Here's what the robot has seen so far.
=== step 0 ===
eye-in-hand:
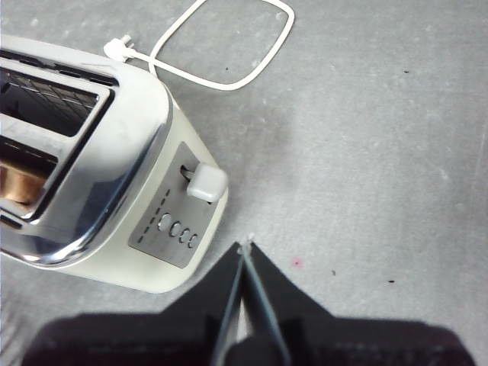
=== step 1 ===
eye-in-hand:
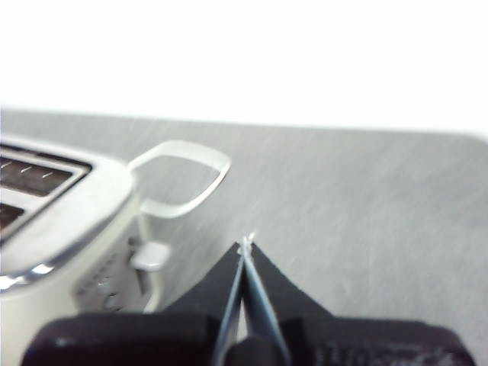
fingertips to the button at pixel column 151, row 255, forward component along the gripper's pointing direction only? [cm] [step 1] roughly 13.9 cm
